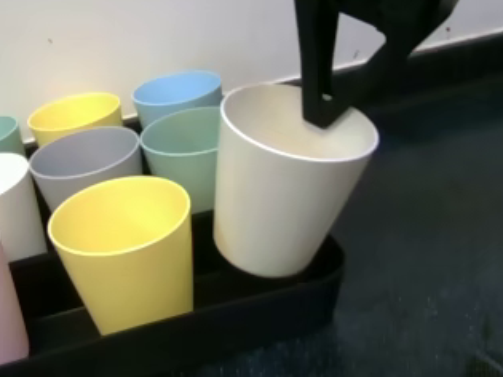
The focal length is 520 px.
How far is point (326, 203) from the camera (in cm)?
24.3
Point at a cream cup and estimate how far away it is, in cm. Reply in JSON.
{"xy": [278, 198], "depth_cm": 24.0}
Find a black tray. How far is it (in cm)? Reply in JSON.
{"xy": [162, 344], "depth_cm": 27.8}
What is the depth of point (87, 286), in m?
0.265
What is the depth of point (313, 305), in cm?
28.8
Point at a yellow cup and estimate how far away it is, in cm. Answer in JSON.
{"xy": [123, 251], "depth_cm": 24.3}
